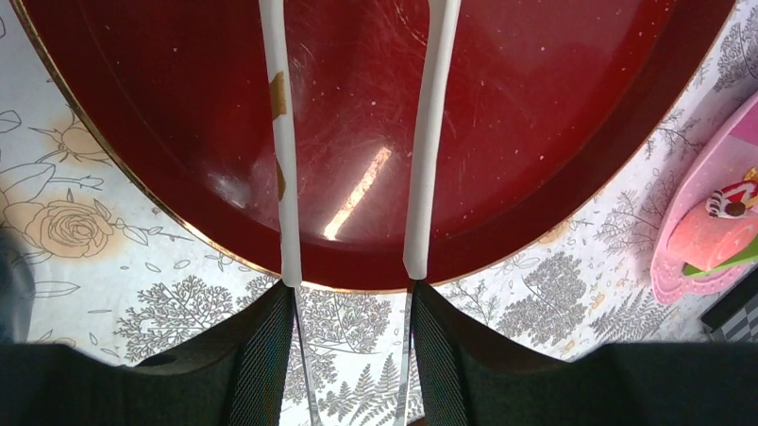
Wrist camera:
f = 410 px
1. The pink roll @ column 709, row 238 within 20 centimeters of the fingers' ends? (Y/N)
N
